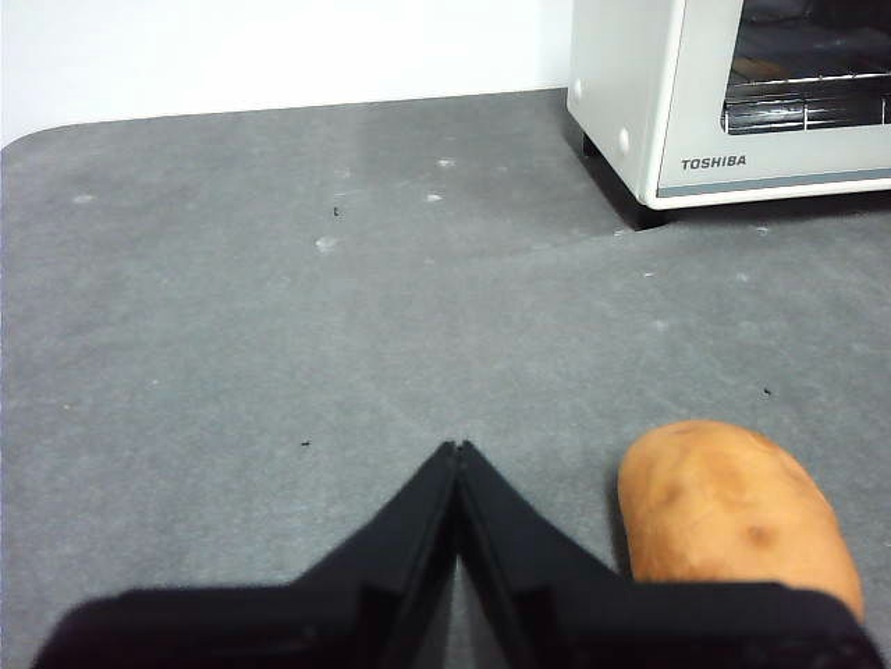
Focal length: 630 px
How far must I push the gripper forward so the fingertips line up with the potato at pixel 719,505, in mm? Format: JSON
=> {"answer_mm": 52}
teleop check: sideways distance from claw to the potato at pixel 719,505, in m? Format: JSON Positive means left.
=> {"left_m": -0.076}
